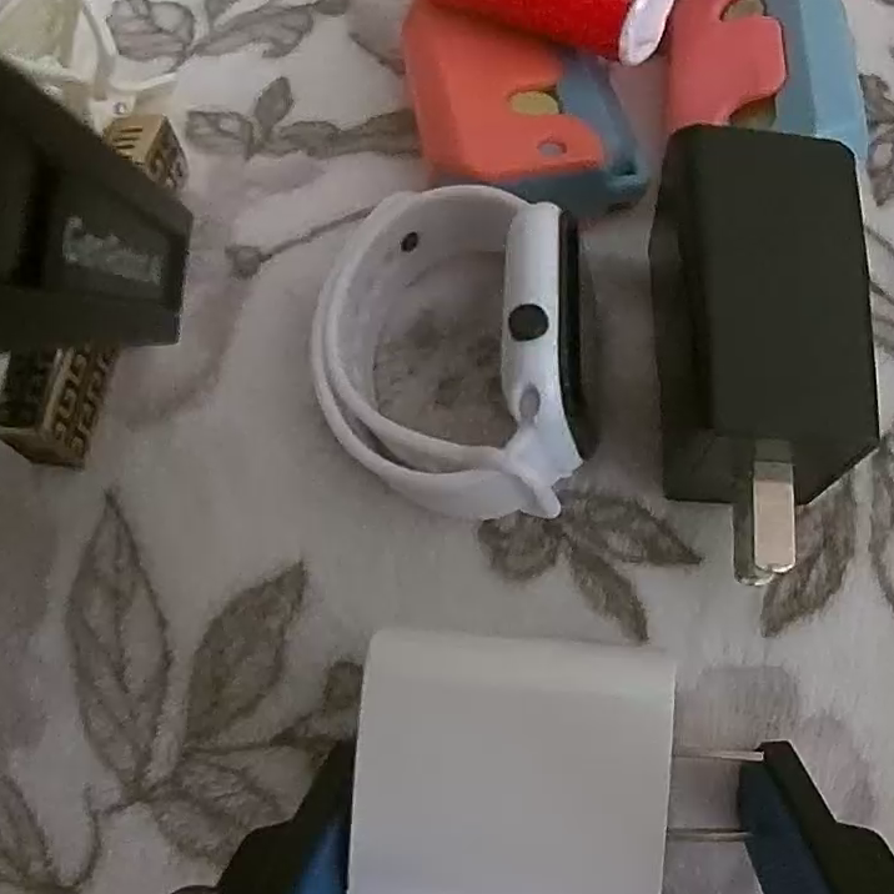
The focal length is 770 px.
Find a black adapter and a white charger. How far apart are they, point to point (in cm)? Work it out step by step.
Black adapter: at (761, 252), depth ≈ 9.8 cm
White charger: at (511, 766), depth ≈ 9.7 cm
Gap in the image plane ≈ 7.7 cm
Depth gap = 9.8 - 9.7 = 0.1 cm
Straight-line distance = √(gap in the image plane² + depth gap²) = √(7.7² + 0.1²) = 7.7 cm
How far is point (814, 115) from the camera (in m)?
0.11
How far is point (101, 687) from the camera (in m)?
0.12
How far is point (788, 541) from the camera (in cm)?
10.4
